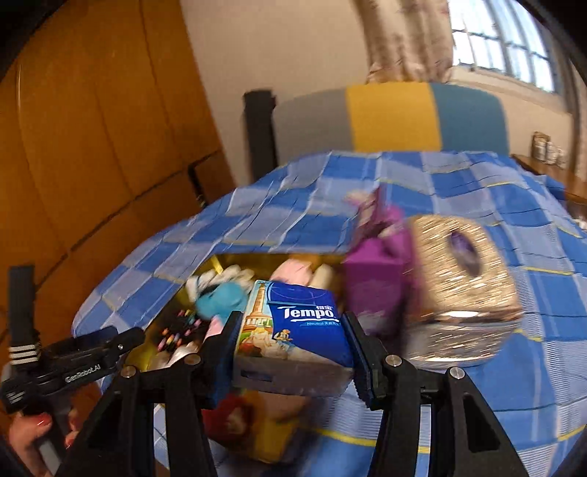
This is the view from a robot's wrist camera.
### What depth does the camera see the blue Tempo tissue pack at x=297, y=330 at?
3.9in

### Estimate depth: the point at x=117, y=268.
26.2in

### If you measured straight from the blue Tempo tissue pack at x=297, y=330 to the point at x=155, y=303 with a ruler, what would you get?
17.9in

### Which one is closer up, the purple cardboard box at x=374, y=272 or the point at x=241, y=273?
the purple cardboard box at x=374, y=272

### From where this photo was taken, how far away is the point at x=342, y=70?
33.4in

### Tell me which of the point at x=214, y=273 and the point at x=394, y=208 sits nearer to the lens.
the point at x=394, y=208

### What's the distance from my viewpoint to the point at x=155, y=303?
16.9in

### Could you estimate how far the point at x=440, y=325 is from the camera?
5.9in

